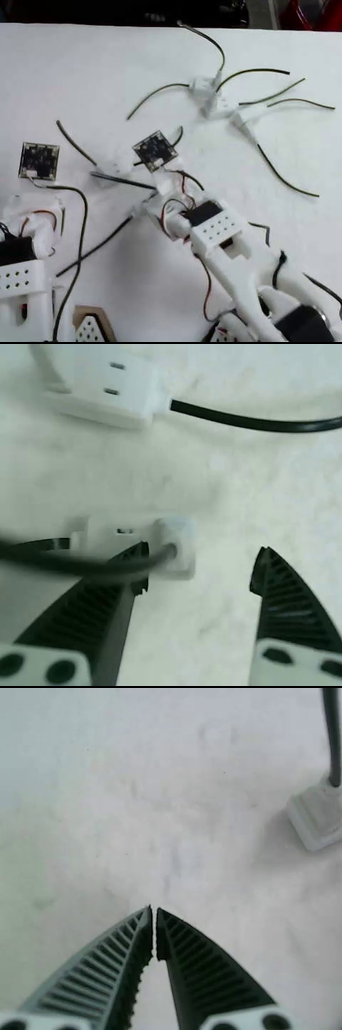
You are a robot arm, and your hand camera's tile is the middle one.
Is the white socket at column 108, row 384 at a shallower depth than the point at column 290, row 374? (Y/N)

Y

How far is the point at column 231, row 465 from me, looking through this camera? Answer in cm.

The range from the camera to the point at column 231, row 465 is 15.9 centimetres.

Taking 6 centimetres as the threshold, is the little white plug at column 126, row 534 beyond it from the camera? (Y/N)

Y

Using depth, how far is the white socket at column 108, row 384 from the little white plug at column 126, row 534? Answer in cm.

The distance from the white socket at column 108, row 384 to the little white plug at column 126, row 534 is 6.7 centimetres.

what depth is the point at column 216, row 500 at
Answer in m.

Seen from the camera, the point at column 216, row 500 lies at a depth of 0.157 metres.

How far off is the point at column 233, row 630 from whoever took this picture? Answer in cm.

The point at column 233, row 630 appears at a camera distance of 15.3 centimetres.

